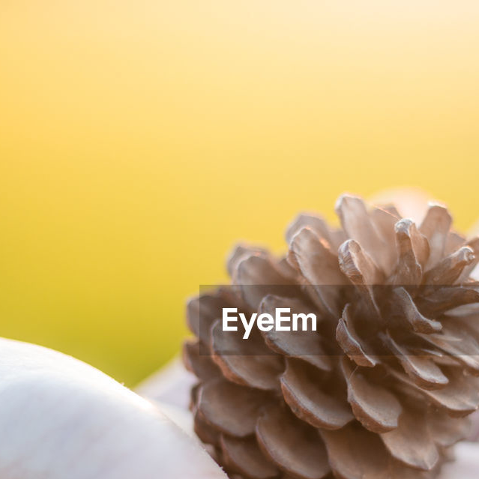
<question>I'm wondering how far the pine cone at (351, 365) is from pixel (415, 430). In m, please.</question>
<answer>0.017 m.</answer>
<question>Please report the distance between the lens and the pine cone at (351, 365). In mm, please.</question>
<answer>197 mm.</answer>
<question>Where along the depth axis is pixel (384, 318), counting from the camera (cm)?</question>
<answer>20.1 cm.</answer>
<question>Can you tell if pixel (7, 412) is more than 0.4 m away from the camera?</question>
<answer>No.</answer>
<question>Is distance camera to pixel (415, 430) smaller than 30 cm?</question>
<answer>Yes.</answer>
